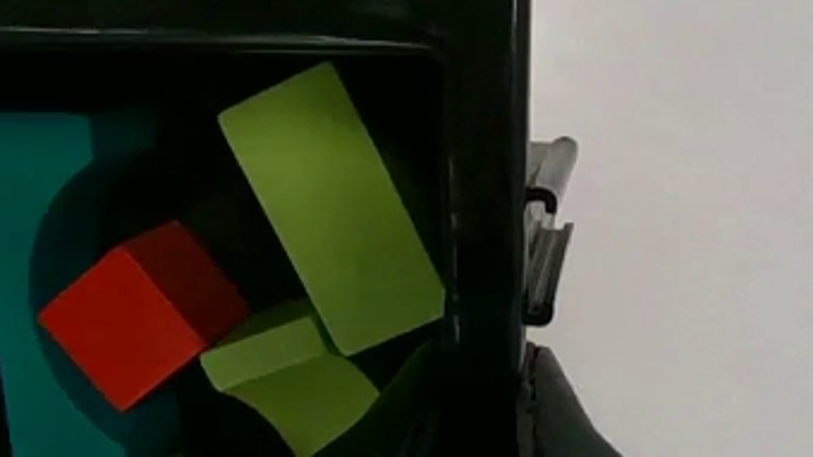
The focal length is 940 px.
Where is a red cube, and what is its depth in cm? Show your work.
Location: (156, 300)
Edges: (77, 365), (209, 259)
Apparent span = sqrt((209 - 77)**2 + (365 - 259)**2) = 169 px
Actual span ~ 3.0 cm
Distance from the camera = focal length * actual span / apparent span = 940 * 3.0 / 169 = 16.7 cm
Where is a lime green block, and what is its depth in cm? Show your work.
Location: (300, 142)
Edges: (273, 87), (396, 333)
Apparent span = sqrt((396 - 273)**2 + (333 - 87)**2) = 275 px
Actual span ~ 4.6 cm
Distance from the camera = focal length * actual span / apparent span = 940 * 4.6 / 275 = 15.7 cm
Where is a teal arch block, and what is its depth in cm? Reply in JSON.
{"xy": [44, 166], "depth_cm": 15.7}
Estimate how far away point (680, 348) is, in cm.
27.0
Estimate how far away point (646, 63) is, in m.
0.250
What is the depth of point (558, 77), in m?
0.243
